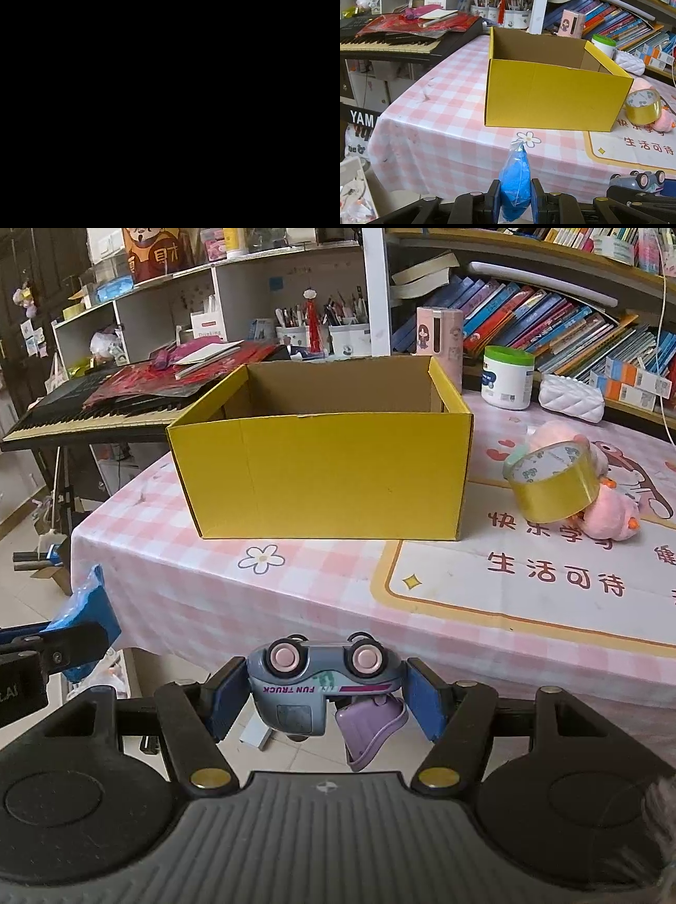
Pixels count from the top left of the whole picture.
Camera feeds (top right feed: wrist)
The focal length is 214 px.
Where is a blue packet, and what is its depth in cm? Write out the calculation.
Position in the image: (515, 187)
Endpoints: (499, 182), (531, 180)
Size in the image = sqrt((531 - 499)^2 + (182 - 180)^2) = 32 px
True size: about 2.2 cm
Distance = focal length * true size / size in the image = 214 * 2.2 / 32 = 14.7 cm
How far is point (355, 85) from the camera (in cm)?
112.5
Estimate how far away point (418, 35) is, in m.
0.57
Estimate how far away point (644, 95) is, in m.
0.43
